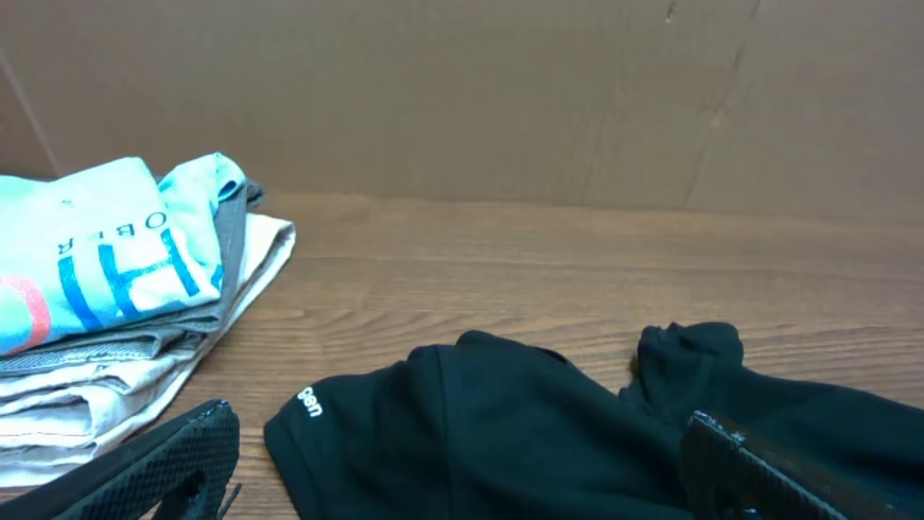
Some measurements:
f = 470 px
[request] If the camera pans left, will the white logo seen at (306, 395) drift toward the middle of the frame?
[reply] yes
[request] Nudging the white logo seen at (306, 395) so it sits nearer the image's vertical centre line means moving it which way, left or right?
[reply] right
